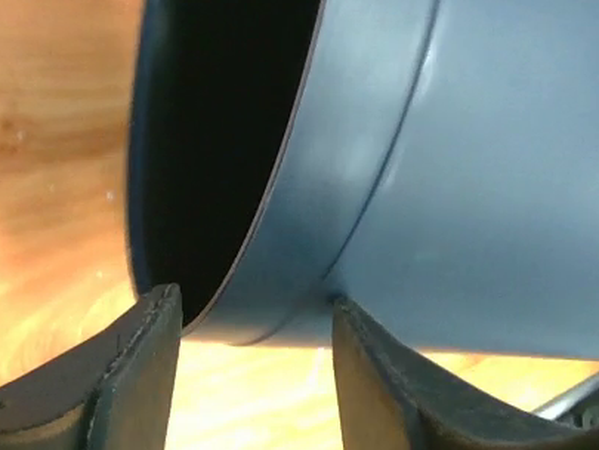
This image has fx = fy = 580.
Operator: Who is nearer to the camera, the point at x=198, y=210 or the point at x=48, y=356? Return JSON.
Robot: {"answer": "point at x=198, y=210"}
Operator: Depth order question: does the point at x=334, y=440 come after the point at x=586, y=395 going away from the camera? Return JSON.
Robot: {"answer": false}
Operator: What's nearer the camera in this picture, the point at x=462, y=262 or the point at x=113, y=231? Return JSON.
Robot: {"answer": "point at x=462, y=262"}
